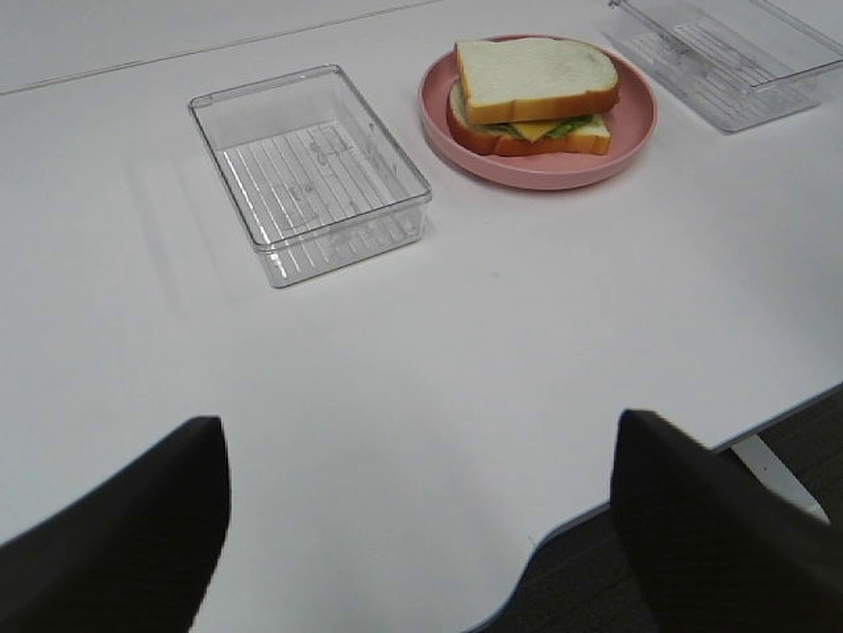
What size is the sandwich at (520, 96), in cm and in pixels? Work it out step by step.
Actual size ≈ 14.5 cm
Edge pixels: (449, 96), (617, 96)
Apparent size = 617 - 449 = 168 px
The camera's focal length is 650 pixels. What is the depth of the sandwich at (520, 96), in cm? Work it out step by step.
Distance = focal length × actual size / apparent size = 650 × 14.5 / 168 = 56.1 cm
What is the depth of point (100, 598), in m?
0.074
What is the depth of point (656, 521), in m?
0.103
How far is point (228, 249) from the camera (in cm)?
49.4
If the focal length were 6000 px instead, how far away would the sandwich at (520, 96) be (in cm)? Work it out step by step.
Distance = focal length × actual size / apparent size = 6000 × 14.5 / 168 = 517.9 cm
